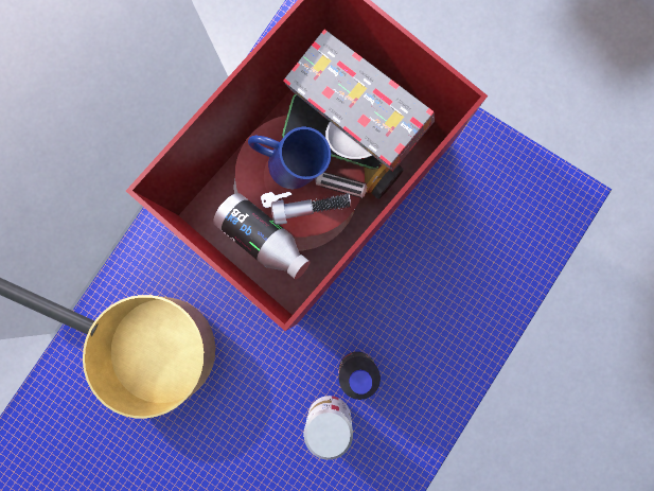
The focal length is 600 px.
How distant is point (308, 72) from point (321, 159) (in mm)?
117

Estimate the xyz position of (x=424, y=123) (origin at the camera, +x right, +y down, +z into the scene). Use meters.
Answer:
(0.123, -0.153, 0.752)

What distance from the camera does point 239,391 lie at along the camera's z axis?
92.6 cm

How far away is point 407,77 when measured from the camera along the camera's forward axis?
85.6cm

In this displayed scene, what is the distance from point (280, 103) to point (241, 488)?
602 mm

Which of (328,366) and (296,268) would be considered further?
(328,366)

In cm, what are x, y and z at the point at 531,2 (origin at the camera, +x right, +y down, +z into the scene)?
(64.0, -75.9, 186.8)

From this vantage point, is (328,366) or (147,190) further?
(328,366)

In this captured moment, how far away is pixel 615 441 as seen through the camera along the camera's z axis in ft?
5.720

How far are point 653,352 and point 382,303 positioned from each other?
1.227 m

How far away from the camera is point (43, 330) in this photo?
1724mm

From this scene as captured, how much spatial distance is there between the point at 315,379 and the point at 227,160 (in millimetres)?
370

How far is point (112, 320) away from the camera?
2.954ft

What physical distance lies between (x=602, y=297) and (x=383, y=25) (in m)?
1.330

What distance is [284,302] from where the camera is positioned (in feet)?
3.065

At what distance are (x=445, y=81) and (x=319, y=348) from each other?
0.436 m

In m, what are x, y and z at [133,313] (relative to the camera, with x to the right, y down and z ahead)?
(-0.302, 0.106, 0.935)

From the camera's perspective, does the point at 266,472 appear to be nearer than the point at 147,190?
No

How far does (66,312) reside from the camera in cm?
84.1

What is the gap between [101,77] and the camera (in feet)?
4.058

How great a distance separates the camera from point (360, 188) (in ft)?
2.738
